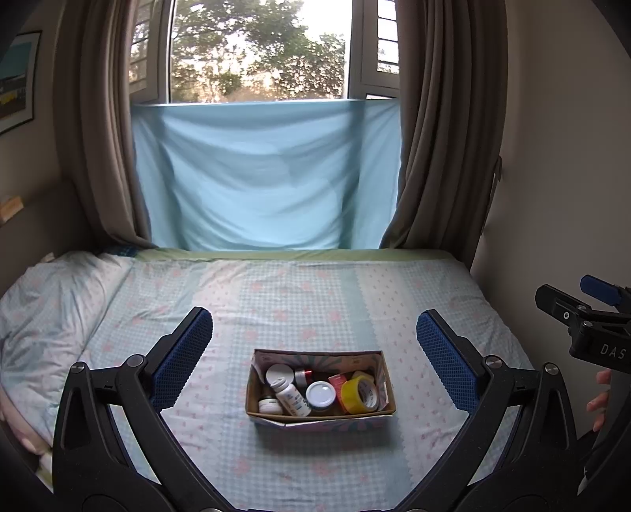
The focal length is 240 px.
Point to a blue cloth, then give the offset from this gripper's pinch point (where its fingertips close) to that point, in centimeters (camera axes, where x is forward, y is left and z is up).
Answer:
(256, 173), offset (89.1, 26.2, 34.4)

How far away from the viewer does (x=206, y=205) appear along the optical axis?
1083 mm

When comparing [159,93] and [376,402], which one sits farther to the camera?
[159,93]

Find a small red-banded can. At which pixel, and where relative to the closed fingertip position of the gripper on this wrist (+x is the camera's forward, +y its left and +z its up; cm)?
(304, 376), offset (40.9, 2.8, -29.7)

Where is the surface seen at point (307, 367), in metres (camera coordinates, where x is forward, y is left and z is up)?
(0.574, 0.021, -0.326)

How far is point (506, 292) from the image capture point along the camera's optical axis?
0.808 meters

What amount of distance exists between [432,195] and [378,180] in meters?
0.271

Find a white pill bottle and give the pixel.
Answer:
[291,396]

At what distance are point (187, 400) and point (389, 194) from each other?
1138 mm

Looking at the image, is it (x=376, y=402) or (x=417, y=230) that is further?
(x=417, y=230)

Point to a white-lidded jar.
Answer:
[321,394]

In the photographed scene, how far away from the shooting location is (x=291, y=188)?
1068 mm

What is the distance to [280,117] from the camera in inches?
35.99

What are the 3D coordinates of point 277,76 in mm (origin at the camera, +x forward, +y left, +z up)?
(841, 159, 704)

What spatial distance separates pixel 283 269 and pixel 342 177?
1.589ft

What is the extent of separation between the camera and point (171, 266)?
36.45 inches

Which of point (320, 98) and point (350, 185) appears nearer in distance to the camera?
point (320, 98)

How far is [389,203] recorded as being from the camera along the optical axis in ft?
3.708

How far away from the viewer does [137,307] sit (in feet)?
2.349

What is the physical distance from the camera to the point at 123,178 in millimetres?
859

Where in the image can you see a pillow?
[51, 298]

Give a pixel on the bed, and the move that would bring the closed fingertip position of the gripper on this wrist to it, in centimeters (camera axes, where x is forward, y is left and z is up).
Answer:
(300, 291), offset (71.9, 5.2, -13.6)

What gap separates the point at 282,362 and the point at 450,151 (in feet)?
3.056
